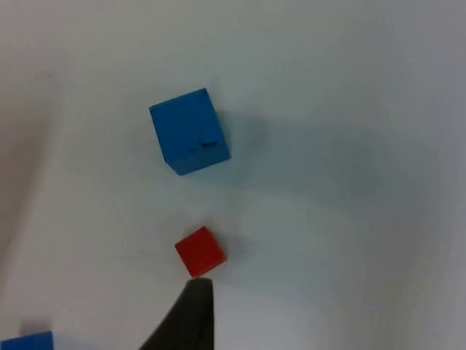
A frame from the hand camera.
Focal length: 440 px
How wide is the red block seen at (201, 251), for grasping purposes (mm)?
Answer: 31 mm.
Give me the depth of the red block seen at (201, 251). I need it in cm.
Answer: 35.3 cm.
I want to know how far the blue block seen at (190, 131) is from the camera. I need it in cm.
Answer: 35.3 cm.
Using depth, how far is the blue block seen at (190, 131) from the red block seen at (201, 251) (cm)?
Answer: 9.6 cm.
